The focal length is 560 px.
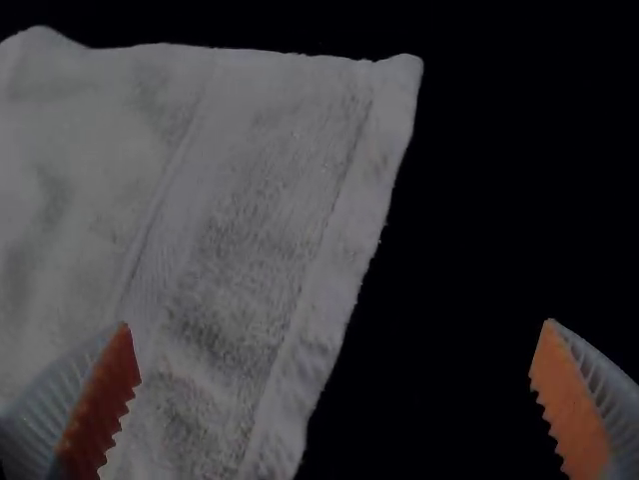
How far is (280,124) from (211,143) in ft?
0.09

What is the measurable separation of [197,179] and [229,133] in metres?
0.02

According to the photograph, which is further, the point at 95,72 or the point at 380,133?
the point at 95,72

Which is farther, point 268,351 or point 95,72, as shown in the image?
point 95,72

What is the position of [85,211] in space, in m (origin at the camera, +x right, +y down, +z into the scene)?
(-0.100, -0.016, 0.209)

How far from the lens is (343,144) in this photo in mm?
186

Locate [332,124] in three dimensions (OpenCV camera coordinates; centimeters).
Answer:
(0.2, -4.4, 18.9)

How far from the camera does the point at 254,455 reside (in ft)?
0.54

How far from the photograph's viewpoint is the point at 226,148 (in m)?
0.20

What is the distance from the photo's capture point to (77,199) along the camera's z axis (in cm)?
21.2

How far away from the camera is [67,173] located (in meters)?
0.22

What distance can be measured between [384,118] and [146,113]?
0.10 meters

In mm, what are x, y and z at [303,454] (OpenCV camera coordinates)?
(-7, 64, 162)

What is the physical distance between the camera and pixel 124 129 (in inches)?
8.48

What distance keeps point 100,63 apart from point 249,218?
12.5cm

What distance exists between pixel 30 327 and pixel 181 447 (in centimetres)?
9.1

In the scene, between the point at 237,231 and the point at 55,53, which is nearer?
the point at 237,231

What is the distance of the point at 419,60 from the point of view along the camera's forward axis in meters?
0.19

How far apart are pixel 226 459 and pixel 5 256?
14.2 centimetres

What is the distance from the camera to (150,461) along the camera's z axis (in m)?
0.17

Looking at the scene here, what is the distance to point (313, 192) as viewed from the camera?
0.18 metres
